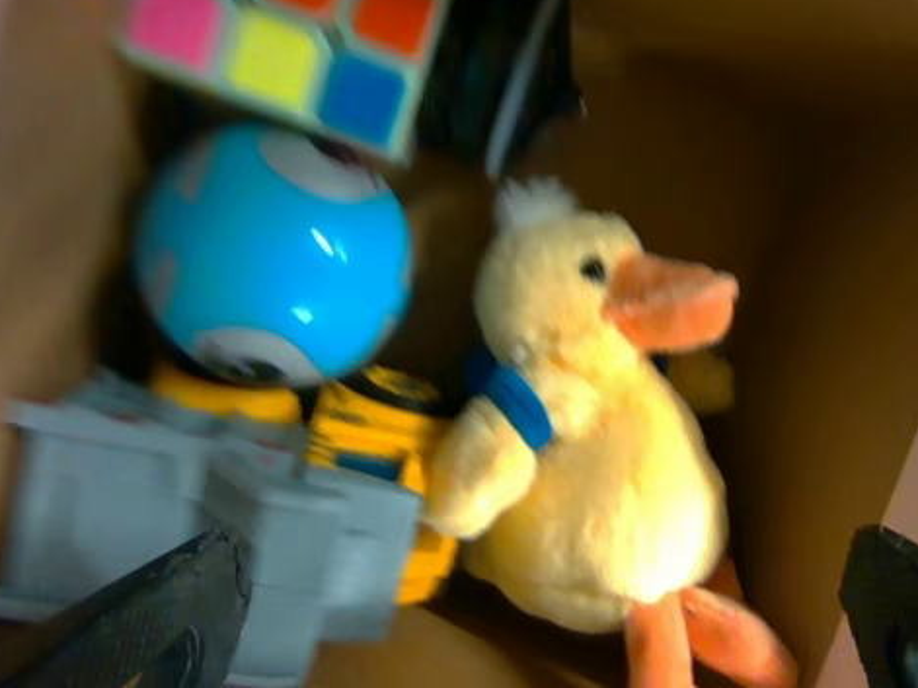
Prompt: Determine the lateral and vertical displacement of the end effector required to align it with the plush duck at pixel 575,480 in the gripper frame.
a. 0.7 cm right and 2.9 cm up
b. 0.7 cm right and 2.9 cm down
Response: b. 0.7 cm right and 2.9 cm down

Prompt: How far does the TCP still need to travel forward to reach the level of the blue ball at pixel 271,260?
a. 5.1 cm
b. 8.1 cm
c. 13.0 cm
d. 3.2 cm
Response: a. 5.1 cm

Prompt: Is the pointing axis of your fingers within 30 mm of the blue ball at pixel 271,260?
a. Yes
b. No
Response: b. No

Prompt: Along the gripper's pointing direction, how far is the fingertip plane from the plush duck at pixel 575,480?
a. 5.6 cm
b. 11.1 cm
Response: a. 5.6 cm

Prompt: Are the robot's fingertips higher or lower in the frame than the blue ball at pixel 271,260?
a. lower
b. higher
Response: a. lower

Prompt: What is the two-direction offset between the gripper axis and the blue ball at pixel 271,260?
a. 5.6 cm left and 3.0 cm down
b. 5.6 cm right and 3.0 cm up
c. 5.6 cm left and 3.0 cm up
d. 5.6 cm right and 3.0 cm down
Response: c. 5.6 cm left and 3.0 cm up

